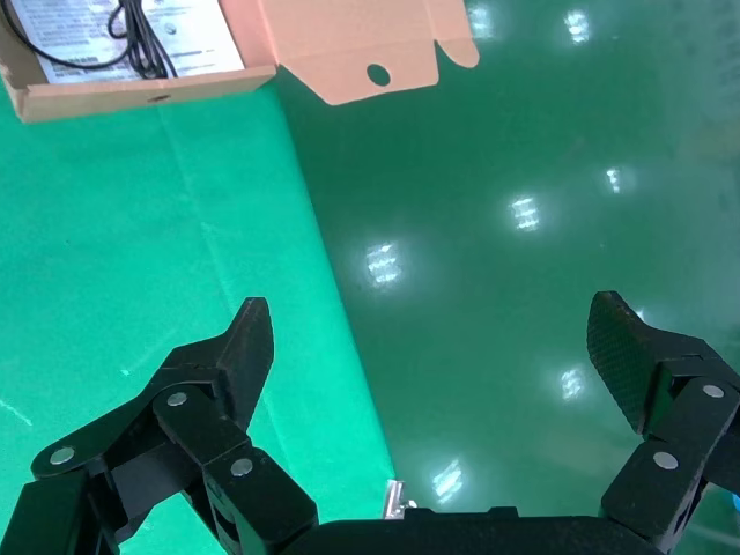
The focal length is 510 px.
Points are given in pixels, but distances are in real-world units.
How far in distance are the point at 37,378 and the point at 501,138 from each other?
1.763 feet

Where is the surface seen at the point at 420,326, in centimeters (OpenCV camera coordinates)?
(5.5, 5.3, 54.1)

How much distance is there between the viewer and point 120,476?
0.093 metres

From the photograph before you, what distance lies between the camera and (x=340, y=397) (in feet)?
1.580

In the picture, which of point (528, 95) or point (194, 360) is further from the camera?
point (528, 95)

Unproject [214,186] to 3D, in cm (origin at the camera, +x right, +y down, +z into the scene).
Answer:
(-12.7, -7.5, 42.2)

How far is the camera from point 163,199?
0.400 metres

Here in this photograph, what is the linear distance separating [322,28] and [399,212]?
19.2cm

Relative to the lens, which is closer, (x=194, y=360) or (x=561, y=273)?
(x=194, y=360)

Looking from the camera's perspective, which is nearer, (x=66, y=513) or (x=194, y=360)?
(x=66, y=513)

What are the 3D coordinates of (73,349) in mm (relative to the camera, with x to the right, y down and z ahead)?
(-207, 51, 361)

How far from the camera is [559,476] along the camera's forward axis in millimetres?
670

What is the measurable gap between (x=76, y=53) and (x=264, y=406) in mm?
303

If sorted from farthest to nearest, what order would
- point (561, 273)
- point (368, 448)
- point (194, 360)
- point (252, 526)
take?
point (561, 273) → point (368, 448) → point (194, 360) → point (252, 526)

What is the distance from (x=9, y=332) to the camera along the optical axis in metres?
0.343

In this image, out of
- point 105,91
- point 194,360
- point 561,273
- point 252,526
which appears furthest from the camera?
point 561,273

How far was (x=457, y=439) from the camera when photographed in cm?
56.7

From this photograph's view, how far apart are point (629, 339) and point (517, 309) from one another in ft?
1.726

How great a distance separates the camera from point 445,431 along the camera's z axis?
1.833 ft

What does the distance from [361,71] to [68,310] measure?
34.1cm

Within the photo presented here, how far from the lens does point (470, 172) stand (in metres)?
0.593

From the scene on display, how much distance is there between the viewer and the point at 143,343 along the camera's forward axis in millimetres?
387

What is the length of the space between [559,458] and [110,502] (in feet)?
2.257
